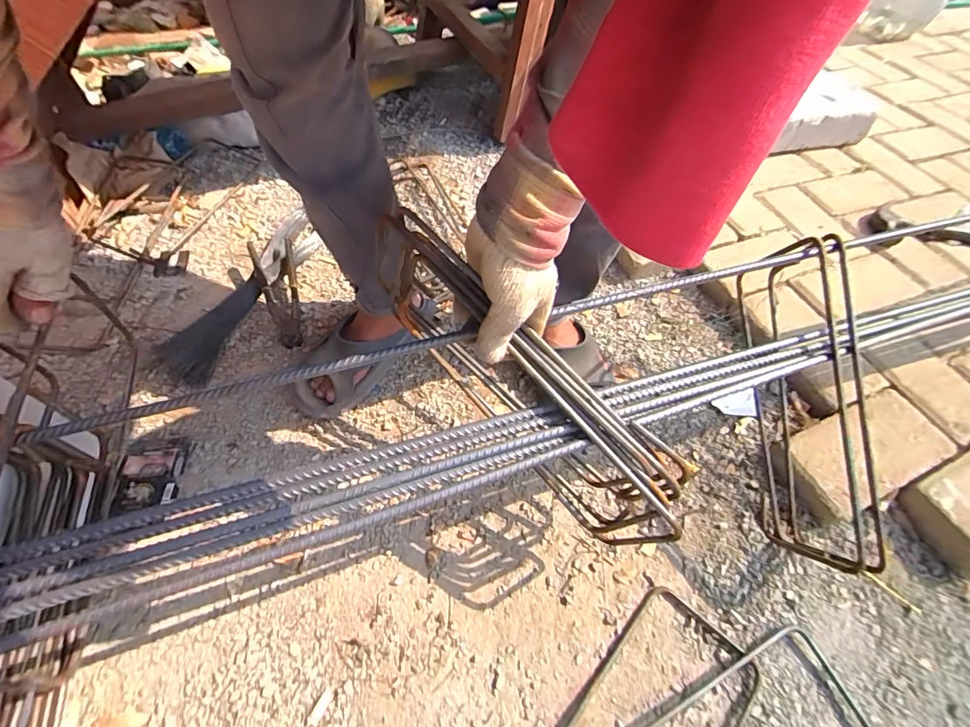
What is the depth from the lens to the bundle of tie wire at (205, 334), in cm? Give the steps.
Opposite edges: (155, 366), (261, 285)
True span across the line of sight ≈ 21.3 cm
Span in the image = √((261 − 155)² + (366 − 285)²) = 133 px
Focal length ≈ 430 px
Distance = focal length × true span / span in the image = 430 × 21.3 / 133 = 68.9 cm
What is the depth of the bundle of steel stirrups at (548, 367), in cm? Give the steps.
Opposite edges: (399, 277), (680, 535)
True span across the line of sight ≈ 37.2 cm
Span in the image = √((680 − 399)² + (535 − 277)²) = 381 px
Distance = focal length × true span / span in the image = 430 × 37.2 / 381 = 42.0 cm
